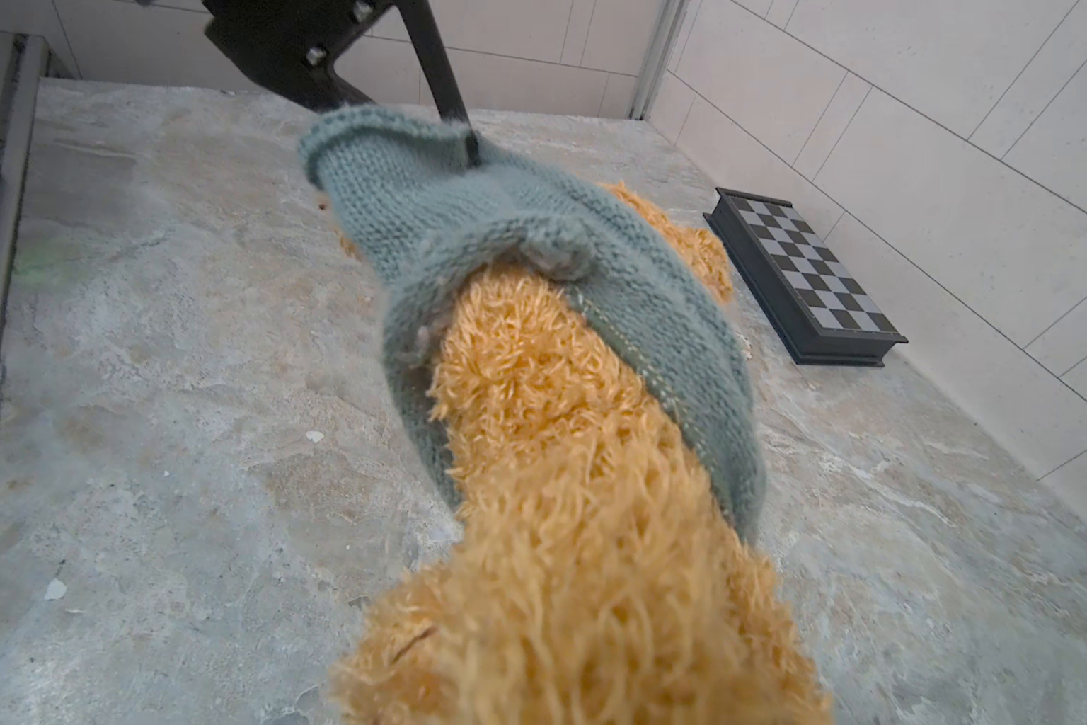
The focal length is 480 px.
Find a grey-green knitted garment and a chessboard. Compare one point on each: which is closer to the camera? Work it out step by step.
Grey-green knitted garment: pixel (573, 227), depth ≈ 9.4 cm
Chessboard: pixel (832, 328), depth ≈ 46.9 cm
Depths: 9.4 < 46.9
Closer to the camera: grey-green knitted garment
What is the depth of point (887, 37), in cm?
54.5
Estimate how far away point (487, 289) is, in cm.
9.0
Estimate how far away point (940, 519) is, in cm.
39.6
